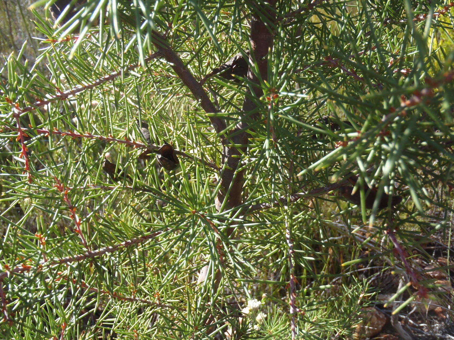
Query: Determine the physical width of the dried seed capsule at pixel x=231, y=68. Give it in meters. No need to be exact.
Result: about 0.02 m
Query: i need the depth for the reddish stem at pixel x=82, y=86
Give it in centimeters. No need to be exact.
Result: about 35 cm
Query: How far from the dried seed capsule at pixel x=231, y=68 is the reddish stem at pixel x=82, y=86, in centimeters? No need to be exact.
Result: about 11 cm
